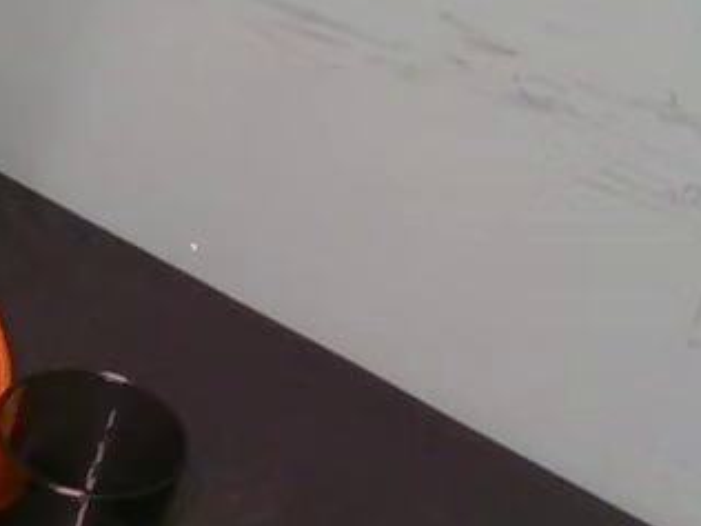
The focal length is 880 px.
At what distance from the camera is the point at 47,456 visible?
0.309 m

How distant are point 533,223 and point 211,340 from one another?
0.175m

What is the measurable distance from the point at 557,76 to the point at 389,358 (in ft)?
0.563

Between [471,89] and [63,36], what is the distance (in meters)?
0.244

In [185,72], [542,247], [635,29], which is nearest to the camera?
[635,29]

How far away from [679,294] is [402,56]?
0.575 feet

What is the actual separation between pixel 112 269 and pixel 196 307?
54 mm

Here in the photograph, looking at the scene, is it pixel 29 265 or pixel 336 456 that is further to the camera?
pixel 29 265

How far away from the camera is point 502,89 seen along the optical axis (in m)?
0.434

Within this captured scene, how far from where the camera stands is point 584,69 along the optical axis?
420 mm

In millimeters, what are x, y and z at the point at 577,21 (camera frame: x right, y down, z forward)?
(101, -108, 416)

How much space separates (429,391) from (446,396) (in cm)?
1.0

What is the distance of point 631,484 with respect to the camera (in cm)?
46.5

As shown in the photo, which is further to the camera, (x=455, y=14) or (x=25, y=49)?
(x=25, y=49)

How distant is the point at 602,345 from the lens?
452 mm

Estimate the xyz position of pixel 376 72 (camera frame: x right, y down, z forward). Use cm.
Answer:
(1.2, -9.5, 45.2)

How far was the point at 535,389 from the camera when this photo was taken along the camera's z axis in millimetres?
470

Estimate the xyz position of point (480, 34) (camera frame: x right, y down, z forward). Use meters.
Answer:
(0.060, -0.107, 0.431)

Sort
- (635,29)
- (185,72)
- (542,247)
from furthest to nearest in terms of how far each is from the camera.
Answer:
(185,72) → (542,247) → (635,29)

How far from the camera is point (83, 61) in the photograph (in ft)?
1.677

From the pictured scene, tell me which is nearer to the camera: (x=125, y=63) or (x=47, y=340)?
(x=47, y=340)

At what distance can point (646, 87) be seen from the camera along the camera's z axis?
414mm

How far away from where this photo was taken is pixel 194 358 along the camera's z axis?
1.444ft
